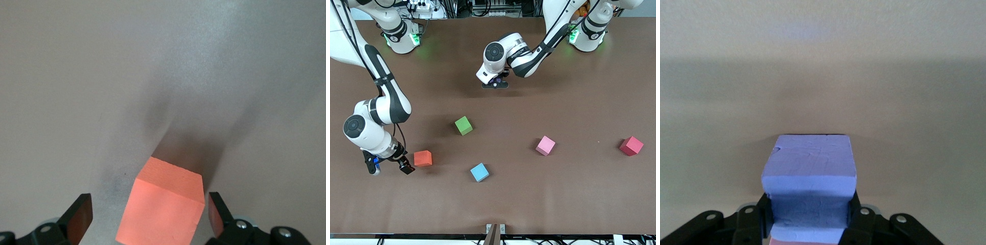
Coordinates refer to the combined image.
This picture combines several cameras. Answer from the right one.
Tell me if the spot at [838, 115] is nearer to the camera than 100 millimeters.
no

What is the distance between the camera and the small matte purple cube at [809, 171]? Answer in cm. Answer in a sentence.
In this image, the depth of the small matte purple cube at [809, 171] is roughly 12.1 centimeters.

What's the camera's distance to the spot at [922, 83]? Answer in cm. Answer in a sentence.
From where the picture was taken, the spot at [922, 83] is about 15.0 centimeters away.

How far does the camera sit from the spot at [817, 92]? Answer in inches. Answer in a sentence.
Looking through the camera, the spot at [817, 92] is about 6.0 inches away.

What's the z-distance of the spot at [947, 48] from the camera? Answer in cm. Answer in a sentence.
The camera sees the spot at [947, 48] at a depth of 14.0 centimeters.

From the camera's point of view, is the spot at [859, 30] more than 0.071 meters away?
yes

